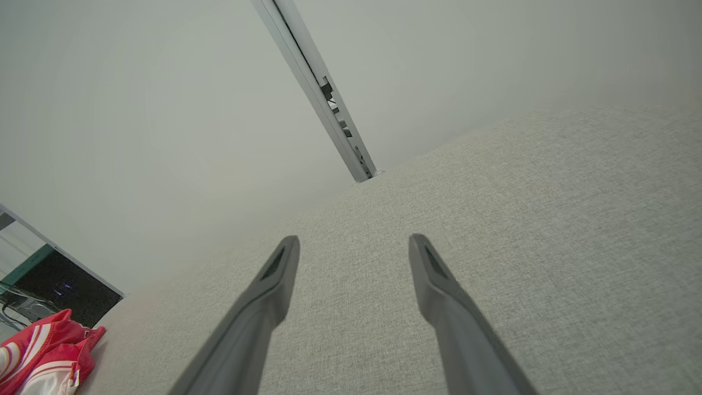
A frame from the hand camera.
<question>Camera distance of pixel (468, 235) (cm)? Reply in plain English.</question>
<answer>23.5 centimeters, roughly.</answer>
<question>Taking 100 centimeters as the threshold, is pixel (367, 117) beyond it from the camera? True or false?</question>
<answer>false</answer>
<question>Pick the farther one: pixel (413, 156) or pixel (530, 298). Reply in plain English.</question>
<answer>Pixel (413, 156), it's more distant.</answer>
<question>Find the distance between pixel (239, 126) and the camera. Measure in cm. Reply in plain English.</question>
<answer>I'd say 65.8 centimeters.</answer>
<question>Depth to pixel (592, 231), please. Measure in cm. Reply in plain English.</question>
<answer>It's about 18.7 centimeters away.</answer>
